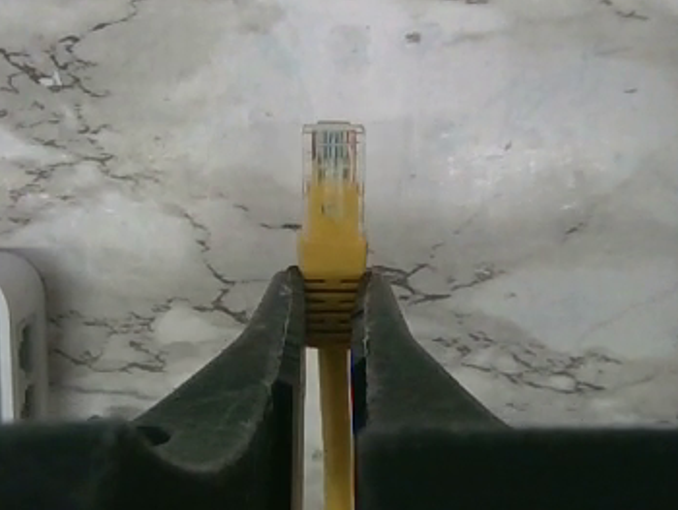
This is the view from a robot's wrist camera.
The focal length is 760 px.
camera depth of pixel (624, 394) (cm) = 19.9
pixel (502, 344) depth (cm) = 19.6
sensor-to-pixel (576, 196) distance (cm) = 19.1
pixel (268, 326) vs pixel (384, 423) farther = pixel (268, 326)
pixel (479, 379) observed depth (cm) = 19.7
